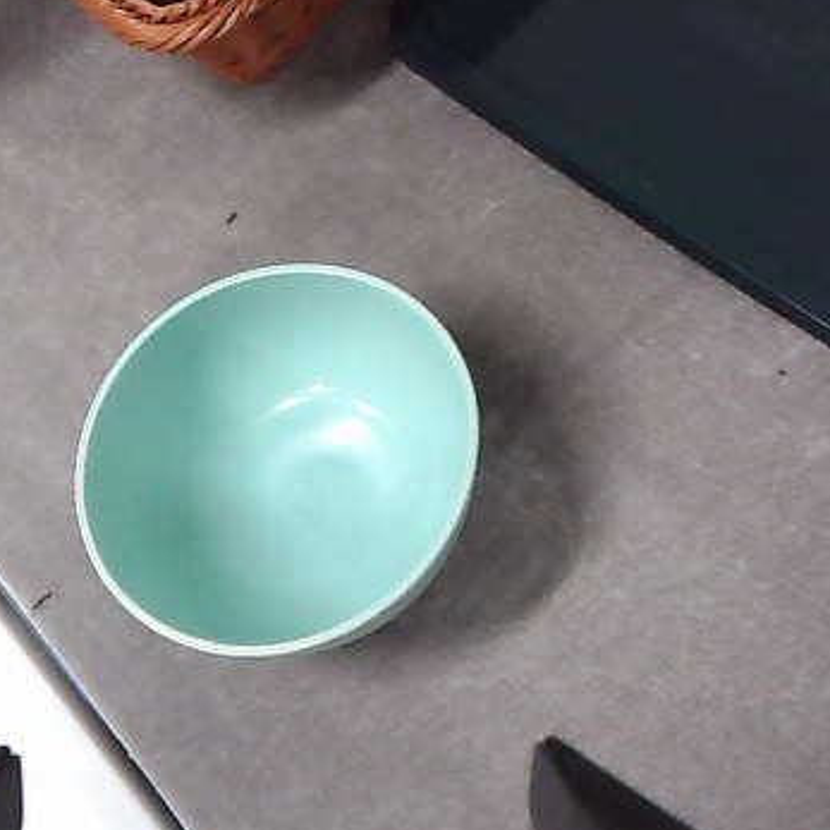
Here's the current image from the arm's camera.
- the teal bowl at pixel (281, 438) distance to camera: 14.1 inches
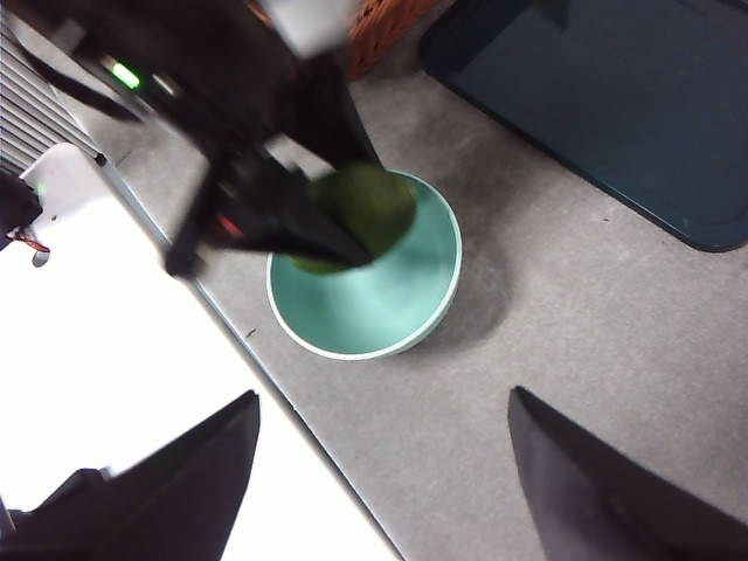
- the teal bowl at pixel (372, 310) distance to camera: 13.7 inches
